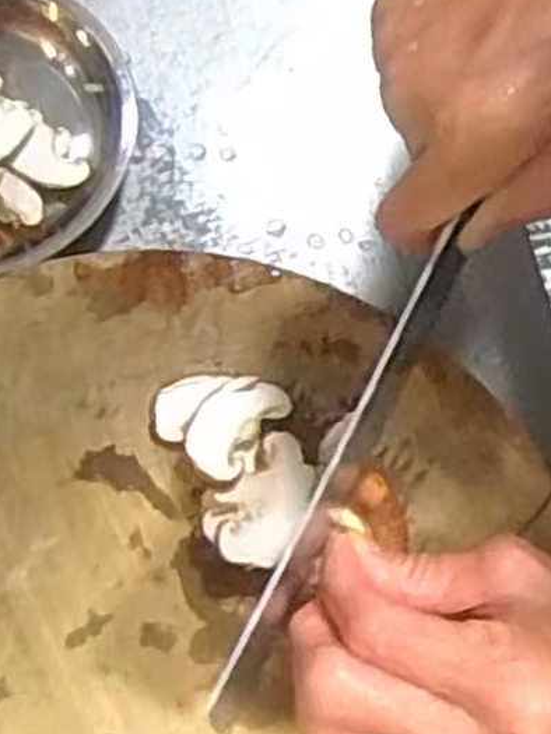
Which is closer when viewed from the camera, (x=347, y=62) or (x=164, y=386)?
(x=164, y=386)

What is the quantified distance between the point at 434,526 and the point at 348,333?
0.264ft

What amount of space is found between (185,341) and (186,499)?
0.203ft

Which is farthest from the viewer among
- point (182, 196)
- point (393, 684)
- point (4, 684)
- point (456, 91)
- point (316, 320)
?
point (182, 196)

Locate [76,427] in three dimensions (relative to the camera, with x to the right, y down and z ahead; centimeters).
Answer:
(-7.7, 2.3, 39.8)

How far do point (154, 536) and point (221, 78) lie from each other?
22.4cm

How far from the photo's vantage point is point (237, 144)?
479 millimetres

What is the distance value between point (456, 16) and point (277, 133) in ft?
0.672

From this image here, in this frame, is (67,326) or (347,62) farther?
(347,62)

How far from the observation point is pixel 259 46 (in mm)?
496

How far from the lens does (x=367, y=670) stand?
0.311 meters

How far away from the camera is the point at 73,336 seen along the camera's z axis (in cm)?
40.6

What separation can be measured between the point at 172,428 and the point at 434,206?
5.76 inches

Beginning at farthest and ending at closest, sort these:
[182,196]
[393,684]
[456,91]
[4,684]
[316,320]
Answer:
[182,196] → [316,320] → [4,684] → [393,684] → [456,91]

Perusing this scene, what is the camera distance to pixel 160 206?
46.6 centimetres

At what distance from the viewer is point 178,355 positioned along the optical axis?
40.8cm

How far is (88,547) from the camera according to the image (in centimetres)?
38.7

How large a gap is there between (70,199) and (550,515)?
24.5cm

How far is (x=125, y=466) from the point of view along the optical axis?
0.396m

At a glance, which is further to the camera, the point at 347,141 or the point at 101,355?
the point at 347,141

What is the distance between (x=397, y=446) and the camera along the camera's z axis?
407 mm

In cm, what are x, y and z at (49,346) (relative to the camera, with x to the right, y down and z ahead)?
(-8.9, -0.8, 40.4)

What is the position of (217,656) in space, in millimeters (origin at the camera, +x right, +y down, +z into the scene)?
(-21, 103, 378)
